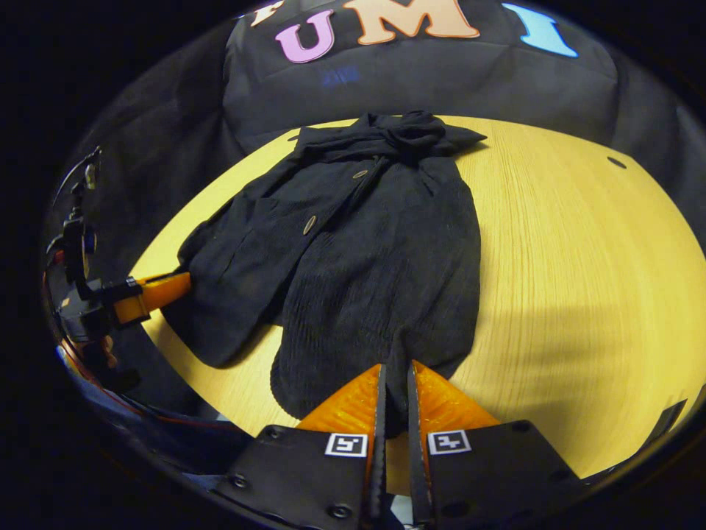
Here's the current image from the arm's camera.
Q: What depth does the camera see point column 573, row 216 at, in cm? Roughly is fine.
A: 17 centimetres
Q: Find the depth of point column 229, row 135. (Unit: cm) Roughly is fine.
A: 91 centimetres
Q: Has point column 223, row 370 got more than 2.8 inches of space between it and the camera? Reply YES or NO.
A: YES
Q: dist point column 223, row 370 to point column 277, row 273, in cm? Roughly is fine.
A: 10 centimetres
